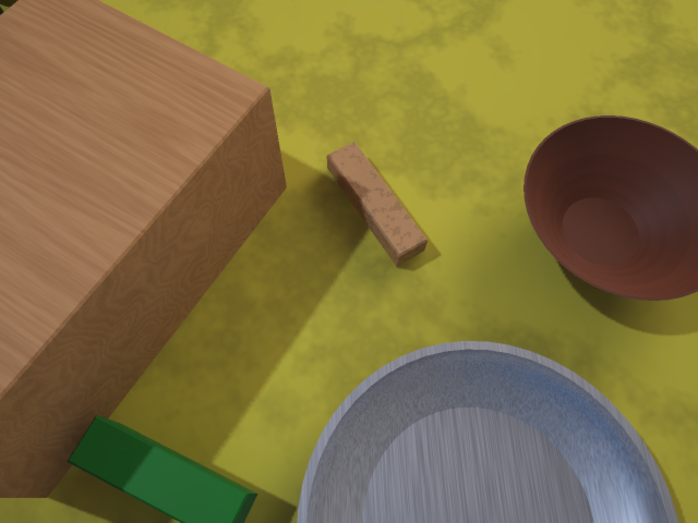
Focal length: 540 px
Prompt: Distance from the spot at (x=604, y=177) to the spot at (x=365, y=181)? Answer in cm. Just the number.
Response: 11.4

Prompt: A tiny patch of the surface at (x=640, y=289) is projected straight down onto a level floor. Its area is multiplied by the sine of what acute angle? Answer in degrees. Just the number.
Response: 41

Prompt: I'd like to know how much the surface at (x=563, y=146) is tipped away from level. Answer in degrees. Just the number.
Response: 51

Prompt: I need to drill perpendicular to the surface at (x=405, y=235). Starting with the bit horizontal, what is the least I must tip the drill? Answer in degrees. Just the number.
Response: 90

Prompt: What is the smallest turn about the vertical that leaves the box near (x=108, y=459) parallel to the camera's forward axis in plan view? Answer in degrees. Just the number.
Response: 67

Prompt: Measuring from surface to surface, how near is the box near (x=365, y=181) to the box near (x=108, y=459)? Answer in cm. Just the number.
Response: 11.1

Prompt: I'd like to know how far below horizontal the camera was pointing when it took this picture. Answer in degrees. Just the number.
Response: 66

